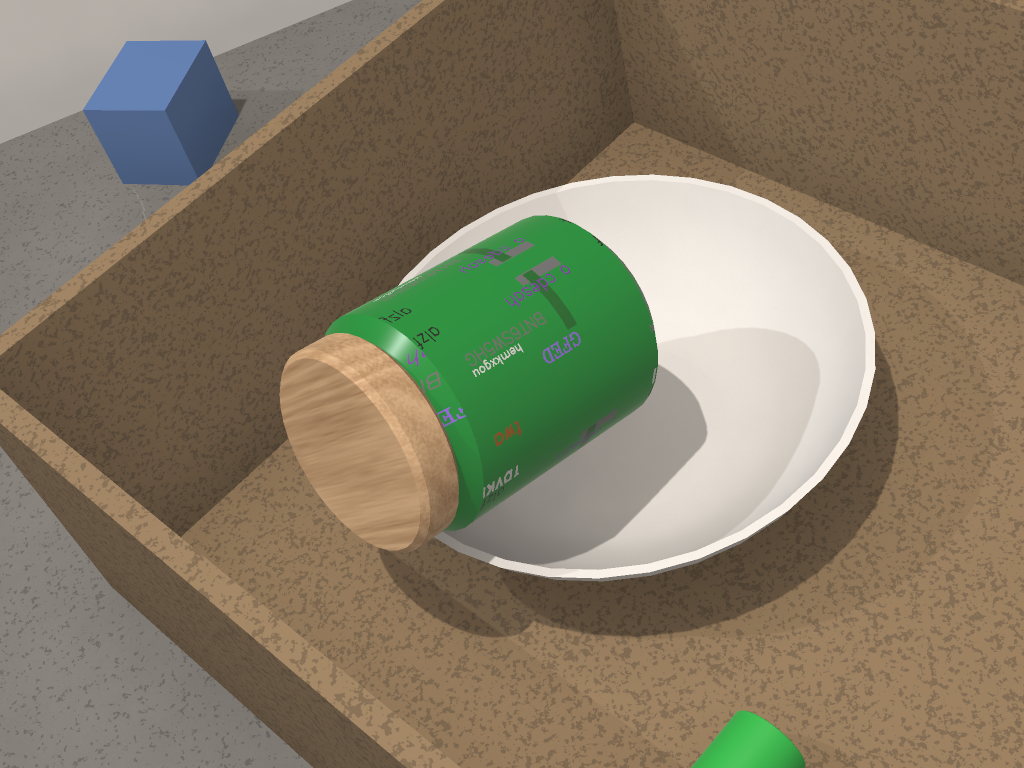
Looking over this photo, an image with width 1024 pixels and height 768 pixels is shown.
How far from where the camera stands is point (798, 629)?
43.8 centimetres

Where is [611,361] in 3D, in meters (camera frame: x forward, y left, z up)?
(0.422, -0.030, 0.007)

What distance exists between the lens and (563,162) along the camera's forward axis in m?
0.58

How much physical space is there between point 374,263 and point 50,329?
13.5 centimetres

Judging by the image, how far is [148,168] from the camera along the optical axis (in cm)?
64.4

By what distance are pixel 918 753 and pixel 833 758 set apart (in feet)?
0.08

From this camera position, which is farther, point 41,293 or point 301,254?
point 41,293

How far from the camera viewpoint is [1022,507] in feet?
1.48

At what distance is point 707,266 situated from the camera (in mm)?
517

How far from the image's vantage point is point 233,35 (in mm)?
745

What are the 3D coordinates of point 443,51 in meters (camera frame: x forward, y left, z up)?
(0.501, 0.025, 0.120)

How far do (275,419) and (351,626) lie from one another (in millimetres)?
91

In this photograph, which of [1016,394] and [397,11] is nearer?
[1016,394]

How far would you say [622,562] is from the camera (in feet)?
1.46

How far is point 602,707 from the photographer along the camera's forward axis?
434 mm

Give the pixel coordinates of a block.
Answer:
(162, 112)

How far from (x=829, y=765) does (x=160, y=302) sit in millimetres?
254

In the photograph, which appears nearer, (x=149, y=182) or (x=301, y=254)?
(x=301, y=254)
